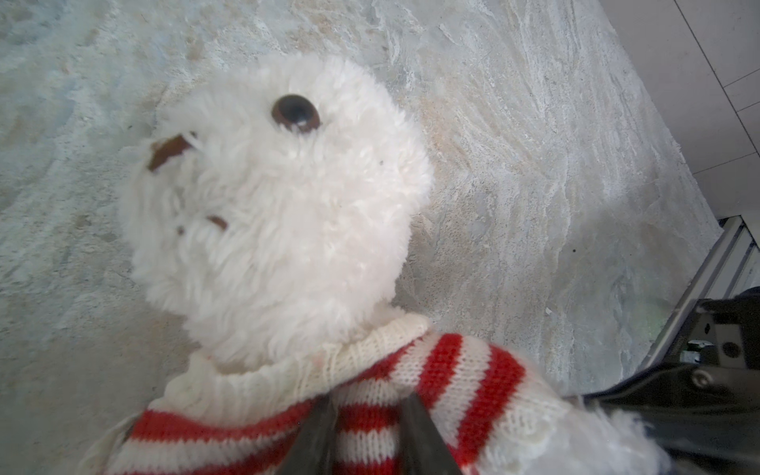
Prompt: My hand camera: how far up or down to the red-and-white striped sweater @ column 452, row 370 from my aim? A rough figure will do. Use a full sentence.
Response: The tool-frame vertical offset from the gripper line to the red-and-white striped sweater @ column 452, row 370 comes out to 2 centimeters up.

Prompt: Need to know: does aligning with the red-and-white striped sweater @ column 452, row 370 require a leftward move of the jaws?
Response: No.

